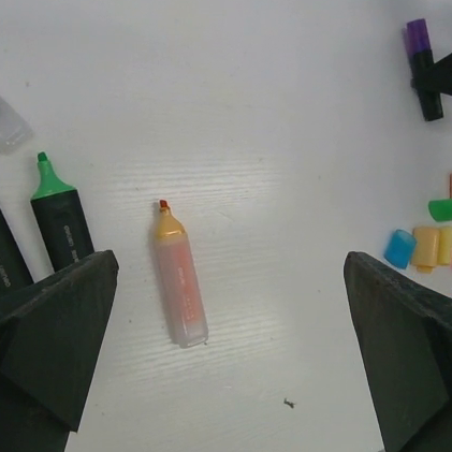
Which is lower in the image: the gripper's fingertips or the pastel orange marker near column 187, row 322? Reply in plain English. In the image, the pastel orange marker near column 187, row 322 appears lower than the gripper's fingertips.
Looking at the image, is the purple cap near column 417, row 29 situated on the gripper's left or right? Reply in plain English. That's right.
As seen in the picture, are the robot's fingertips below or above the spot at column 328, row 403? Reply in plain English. In the picture, the robot's fingertips are above the spot at column 328, row 403.
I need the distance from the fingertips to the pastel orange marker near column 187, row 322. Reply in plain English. I estimate 0.156 meters.
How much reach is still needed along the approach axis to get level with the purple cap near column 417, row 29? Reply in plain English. 0.335 meters ahead.
